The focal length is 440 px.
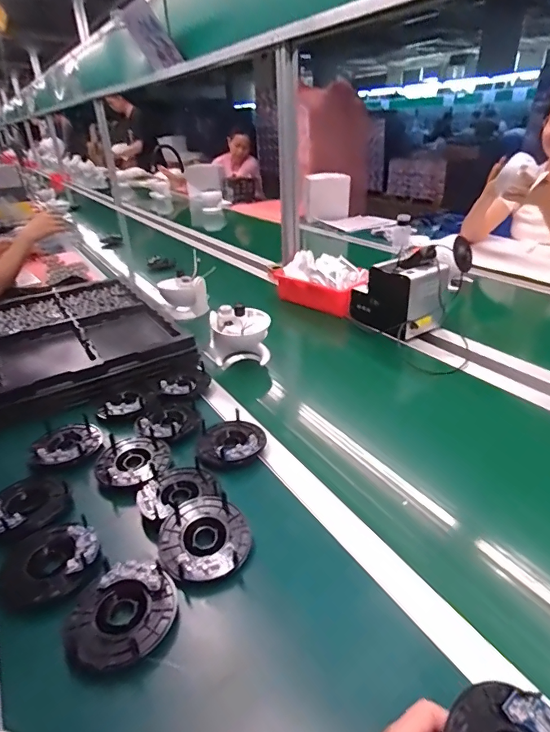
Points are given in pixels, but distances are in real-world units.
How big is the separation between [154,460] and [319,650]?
316 millimetres

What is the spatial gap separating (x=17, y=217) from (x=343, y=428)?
229.0 cm

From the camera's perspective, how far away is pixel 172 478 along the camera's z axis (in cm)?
59.2

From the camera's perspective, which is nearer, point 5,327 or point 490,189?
point 5,327

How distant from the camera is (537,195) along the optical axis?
54.35 inches

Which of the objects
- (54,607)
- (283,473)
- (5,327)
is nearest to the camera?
(54,607)

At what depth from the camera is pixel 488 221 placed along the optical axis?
1443mm

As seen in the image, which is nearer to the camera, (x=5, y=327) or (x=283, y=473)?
(x=283, y=473)

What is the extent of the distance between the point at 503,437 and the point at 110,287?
3.483ft

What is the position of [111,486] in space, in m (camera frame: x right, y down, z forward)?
(-0.223, 0.164, 0.593)

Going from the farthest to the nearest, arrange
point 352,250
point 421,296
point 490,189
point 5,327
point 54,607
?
1. point 352,250
2. point 490,189
3. point 5,327
4. point 421,296
5. point 54,607

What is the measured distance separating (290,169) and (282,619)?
109.4 cm

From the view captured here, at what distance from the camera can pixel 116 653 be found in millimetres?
392

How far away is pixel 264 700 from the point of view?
0.467 m

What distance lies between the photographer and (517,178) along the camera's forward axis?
1364 mm

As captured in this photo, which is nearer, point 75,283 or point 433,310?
point 433,310

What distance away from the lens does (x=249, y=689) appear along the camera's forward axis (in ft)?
1.533

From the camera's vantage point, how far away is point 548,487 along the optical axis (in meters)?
0.978

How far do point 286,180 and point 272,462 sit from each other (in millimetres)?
856

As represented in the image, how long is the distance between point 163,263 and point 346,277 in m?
0.813

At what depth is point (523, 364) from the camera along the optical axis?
85.2cm

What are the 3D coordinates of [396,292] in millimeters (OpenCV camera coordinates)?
(260, -157, 933)

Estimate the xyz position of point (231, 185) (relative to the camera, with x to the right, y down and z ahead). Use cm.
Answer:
(-27.1, -111.7, 268.6)
